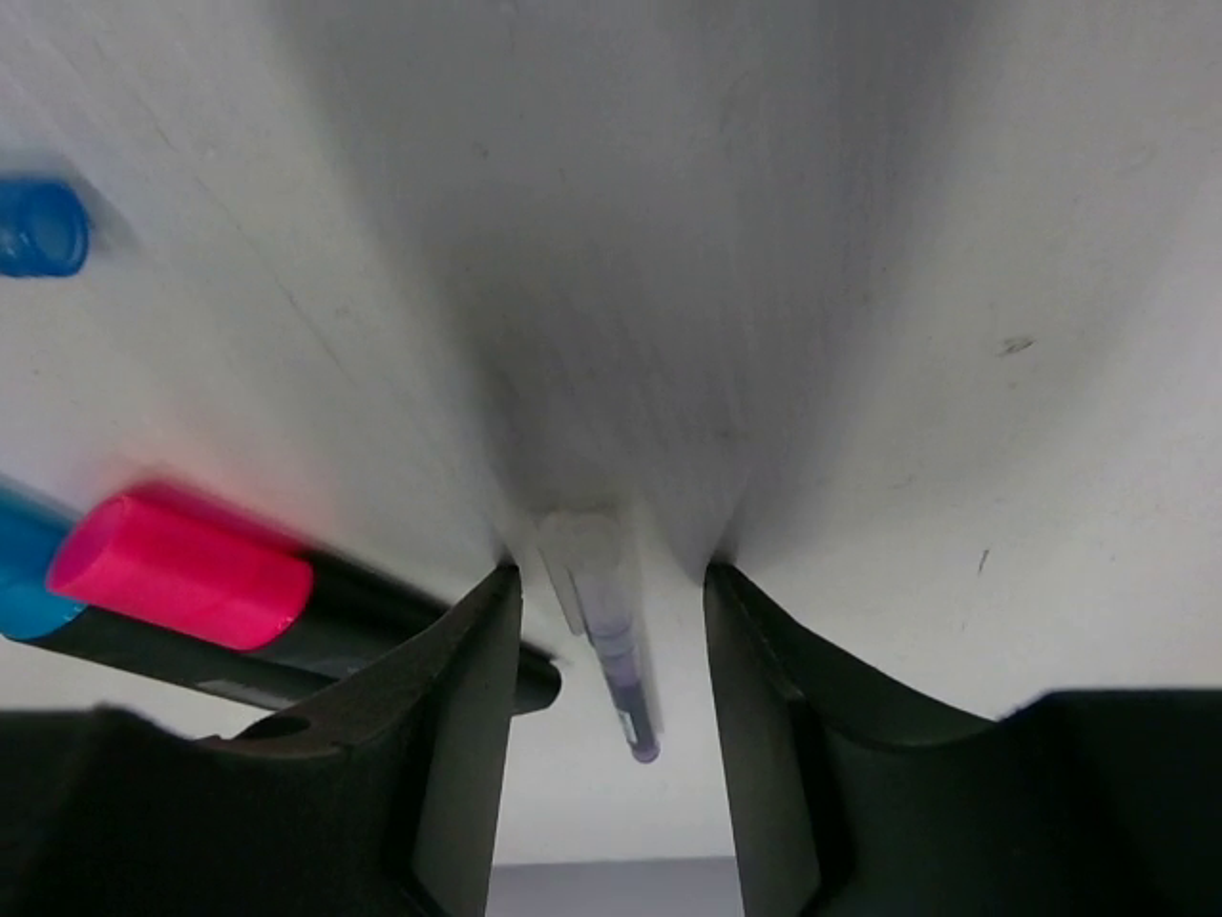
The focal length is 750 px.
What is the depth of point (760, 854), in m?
0.086
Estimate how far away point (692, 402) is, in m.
0.102
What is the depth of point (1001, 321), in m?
0.090
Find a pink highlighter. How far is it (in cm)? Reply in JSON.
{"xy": [159, 564], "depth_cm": 11.6}
